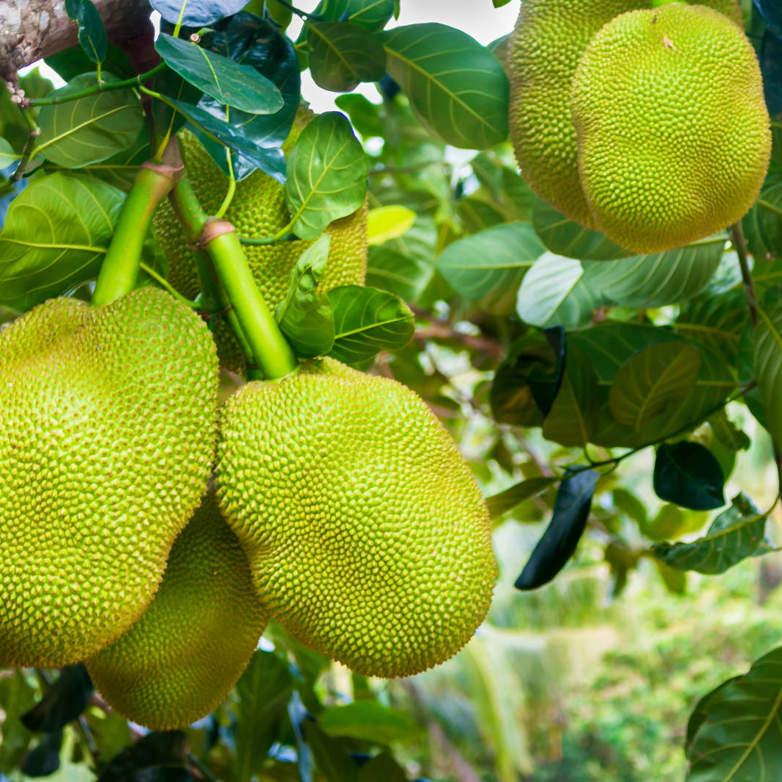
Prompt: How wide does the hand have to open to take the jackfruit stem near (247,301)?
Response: It's about 2.1 cm across.

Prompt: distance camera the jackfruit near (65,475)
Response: About 81.4 cm from the camera.

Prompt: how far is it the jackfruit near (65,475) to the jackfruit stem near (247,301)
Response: I'd say 17.6 cm.

